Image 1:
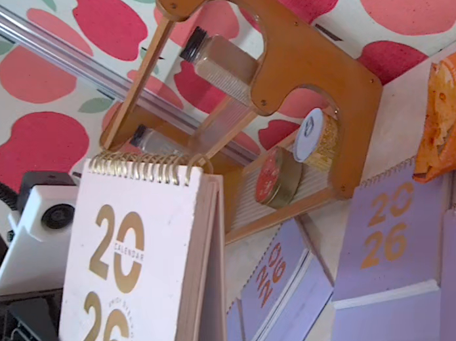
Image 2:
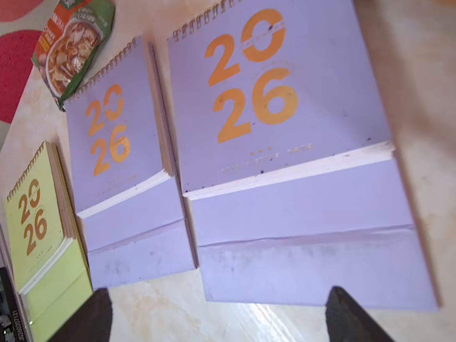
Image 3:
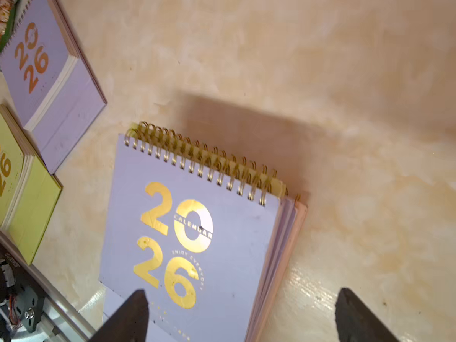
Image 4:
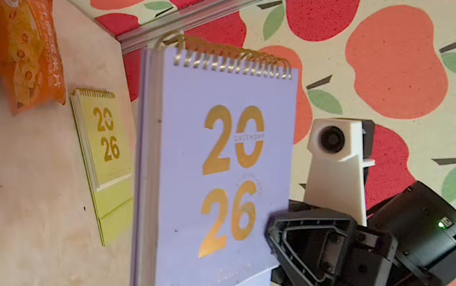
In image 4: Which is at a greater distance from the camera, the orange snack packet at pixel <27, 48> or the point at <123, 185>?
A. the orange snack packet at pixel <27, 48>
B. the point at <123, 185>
B.
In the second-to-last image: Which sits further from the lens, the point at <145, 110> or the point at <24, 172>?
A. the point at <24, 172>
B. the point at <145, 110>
A.
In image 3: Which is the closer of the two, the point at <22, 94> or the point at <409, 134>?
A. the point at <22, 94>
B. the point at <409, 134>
B.
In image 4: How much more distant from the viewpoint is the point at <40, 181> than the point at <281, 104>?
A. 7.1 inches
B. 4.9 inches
B.
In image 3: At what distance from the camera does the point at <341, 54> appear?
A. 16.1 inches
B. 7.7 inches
B.
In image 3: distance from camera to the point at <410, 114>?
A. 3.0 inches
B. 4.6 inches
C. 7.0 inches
C.
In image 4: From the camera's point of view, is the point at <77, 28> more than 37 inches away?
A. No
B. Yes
A.
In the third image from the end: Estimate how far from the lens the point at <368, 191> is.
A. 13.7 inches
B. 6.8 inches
B.
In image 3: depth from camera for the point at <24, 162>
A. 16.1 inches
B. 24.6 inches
A.
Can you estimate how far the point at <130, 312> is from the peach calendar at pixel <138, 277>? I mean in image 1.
0.6 inches
